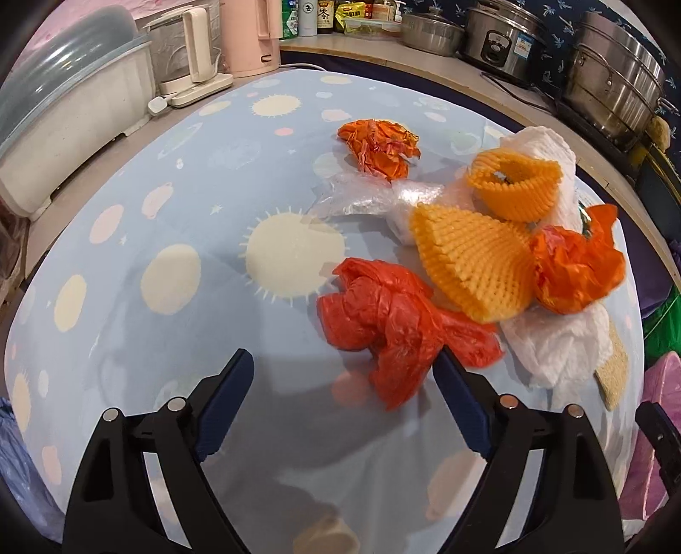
What's the z-distance of pixel 335,440 from the camera in inches?

4.3 inches

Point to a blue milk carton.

I don't see the blue milk carton anywhere in the frame.

Relative to the camera, is pixel 387,470 farther off than pixel 232,270? Reply YES or NO.

NO

crumpled red plastic bag visible? Reply YES or NO.

YES

Find the blue patterned tablecloth. Give the pixel, then the depth in inches.

170,214, 6.8 inches

